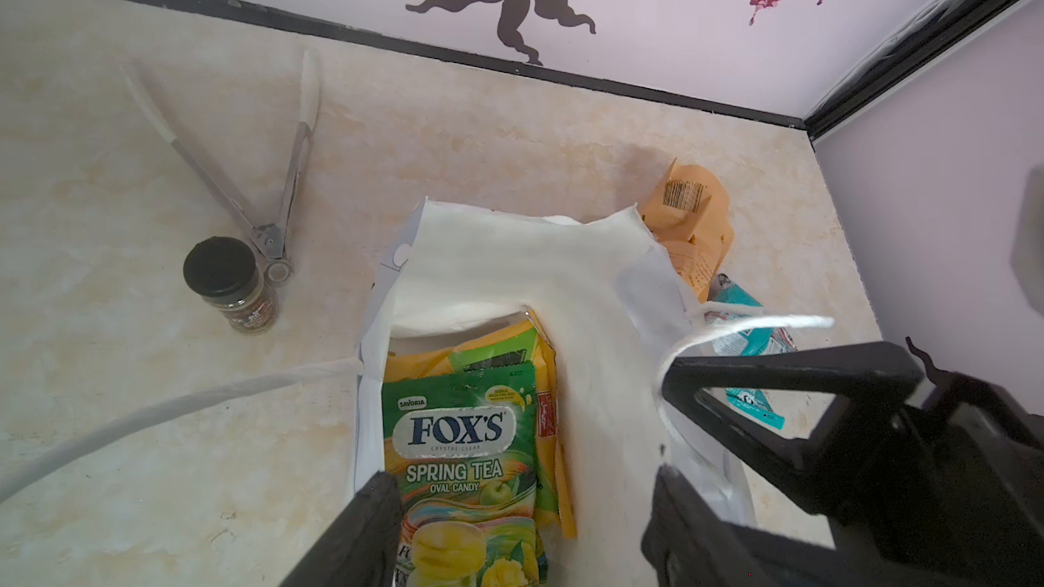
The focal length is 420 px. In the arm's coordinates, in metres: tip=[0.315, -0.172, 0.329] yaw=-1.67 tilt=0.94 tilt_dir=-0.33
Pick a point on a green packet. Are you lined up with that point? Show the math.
Green packet: pixel (466, 483)
Spot straight below the gripper: (414, 477)
Offset right in the image ~ 0.038 m
Offset up in the image ~ -0.004 m
Image right, in the arm's axes = (cos(yaw), sin(yaw)) = (cos(-1.67), sin(-1.67)) = (-0.099, -0.995)
Image up, in the arm's axes = (-sin(yaw), cos(yaw)) = (0.995, -0.099)
Move = offset right * image right + offset up * image up = 0.038 * (-0.099, -0.995) + (-0.004) * (0.995, -0.099) = (-0.008, -0.037) m
Target = tip + move = (0.315, -0.172) + (-0.008, -0.037) = (0.307, -0.209) m
Distance to move = sqrt((-0.008)**2 + (-0.037)**2) = 0.038 m
Lined up (within 0.02 m)? 0.038 >= 0.02, so no
